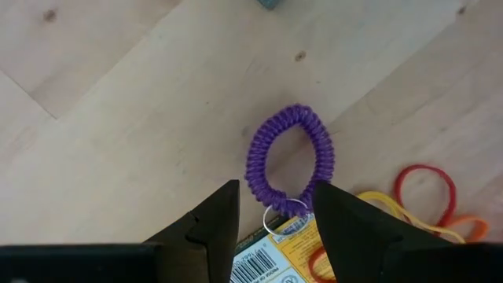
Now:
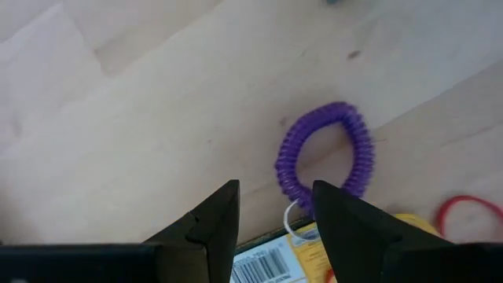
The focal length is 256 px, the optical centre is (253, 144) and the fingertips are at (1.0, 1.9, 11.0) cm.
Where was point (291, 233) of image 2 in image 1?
[271, 233]
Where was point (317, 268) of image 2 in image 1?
[300, 256]
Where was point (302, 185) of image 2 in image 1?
[274, 190]
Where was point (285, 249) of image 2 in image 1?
[269, 247]
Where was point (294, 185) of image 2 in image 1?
[267, 192]
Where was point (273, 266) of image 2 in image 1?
[261, 263]
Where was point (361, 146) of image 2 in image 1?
[321, 143]
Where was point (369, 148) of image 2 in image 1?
[329, 143]
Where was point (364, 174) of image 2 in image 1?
[327, 169]
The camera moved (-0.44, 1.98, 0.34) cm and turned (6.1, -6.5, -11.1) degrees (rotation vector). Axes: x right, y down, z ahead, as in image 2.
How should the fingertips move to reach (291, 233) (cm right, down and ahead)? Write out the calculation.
In image 1: (271, 233)
Lens distortion: small
Corrected for the turn = (271, 233) rotated by (-6.1, 6.5, 11.1) degrees = (281, 271)
Disparity in y = 271 - 233 = 38 px
Pixels from centre = 271 - 144 = 127 px
Depth = (focal length × move down - pixels from centre × move ahead) / disparity = (256 × 1.98 - 127 × 0.34) / 38 = (506.88 - 43.18) / 38 = 463.7 / 38 = 12.2 cm
Right of the camera = (x - centre x) × depth / focal length = (291 - 253) × 12.2 / 256 = 1.8 cm
Down from the camera = (y - centre y) × depth / focal length = (233 - 144) × 12.2 / 256 = 4.2 cm
From the fingertips = (right, down, depth) - fingertips = (1.8, 4.2, 12.2) - (1.0, 1.9, 11.0) = (0.8, 2.3, 1.2) cm
Is that point where the fingertips would close? no
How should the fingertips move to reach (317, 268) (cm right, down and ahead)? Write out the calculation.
In image 1: (300, 256)
Lens distortion: small
Corrected for the turn = (300, 256) rotated by (-6.1, 6.5, 11.1) degrees = (307, 304)
Disparity in y = 304 - 268 = 36 px
Pixels from centre = 304 - 144 = 160 px
Depth = (focal length × move down - pixels from centre × move ahead) / disparity = (256 × 1.98 - 160 × 0.34) / 36 = (506.88 - 54.4) / 36 = 452.48 / 36 = 12.6 cm
Right of the camera = (x - centre x) × depth / focal length = (317 - 253) × 12.6 / 256 = 3.1 cm
Down from the camera = (y - centre y) × depth / focal length = (268 - 144) × 12.6 / 256 = 6.1 cm
From the fingertips = (right, down, depth) - fingertips = (3.1, 6.1, 12.6) - (1.0, 1.9, 11.0) = (2.1, 4.2, 1.6) cm
Is that point where the fingertips would close? no
